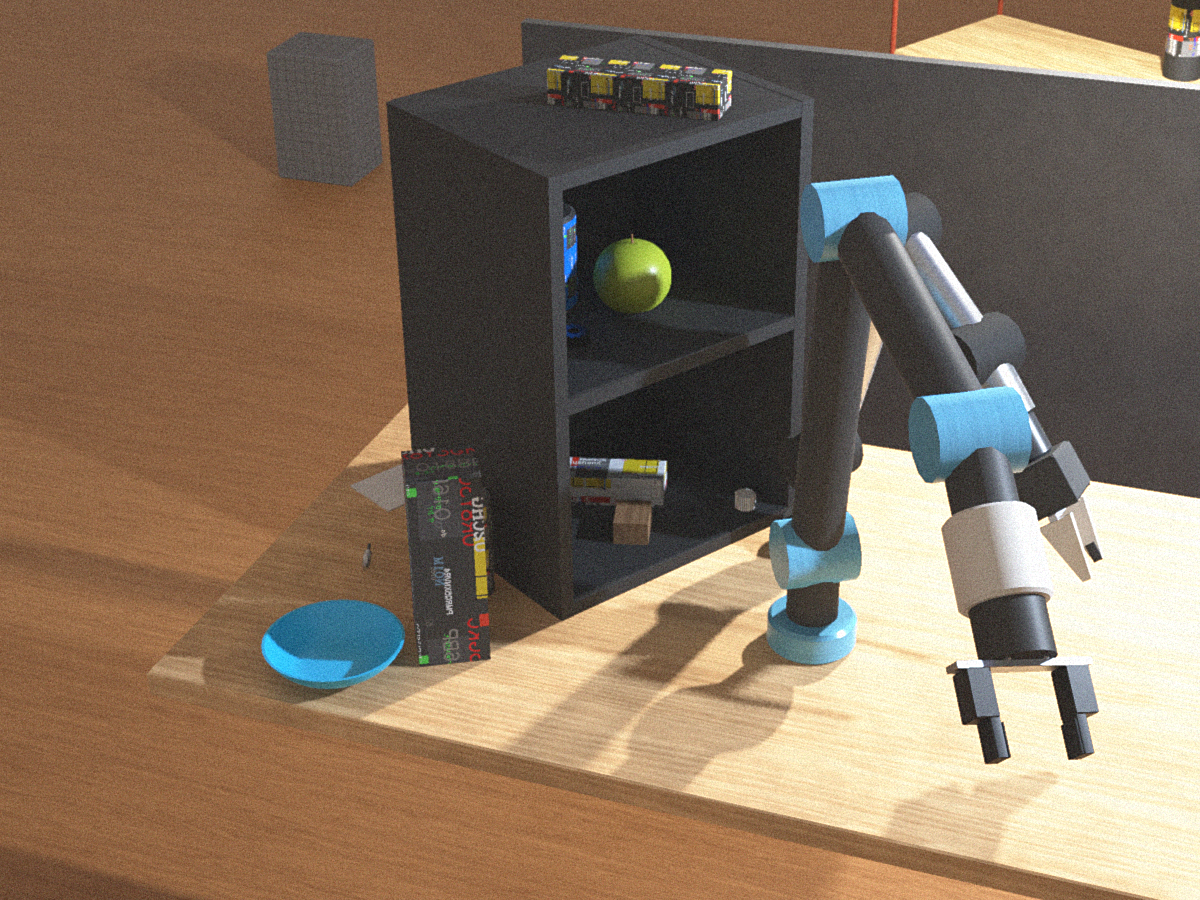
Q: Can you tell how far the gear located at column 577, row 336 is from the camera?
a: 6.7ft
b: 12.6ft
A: a
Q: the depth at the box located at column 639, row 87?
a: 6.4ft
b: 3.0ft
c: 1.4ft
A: a
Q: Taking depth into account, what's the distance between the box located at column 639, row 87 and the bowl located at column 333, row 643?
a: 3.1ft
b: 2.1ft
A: b
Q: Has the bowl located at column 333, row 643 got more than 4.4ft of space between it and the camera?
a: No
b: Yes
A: b
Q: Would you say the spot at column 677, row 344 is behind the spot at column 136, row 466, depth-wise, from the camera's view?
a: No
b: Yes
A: a
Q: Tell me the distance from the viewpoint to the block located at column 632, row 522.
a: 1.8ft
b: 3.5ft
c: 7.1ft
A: c
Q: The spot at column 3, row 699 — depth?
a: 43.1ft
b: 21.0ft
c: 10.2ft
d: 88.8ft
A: c
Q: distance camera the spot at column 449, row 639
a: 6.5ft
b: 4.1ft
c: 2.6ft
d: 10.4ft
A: a
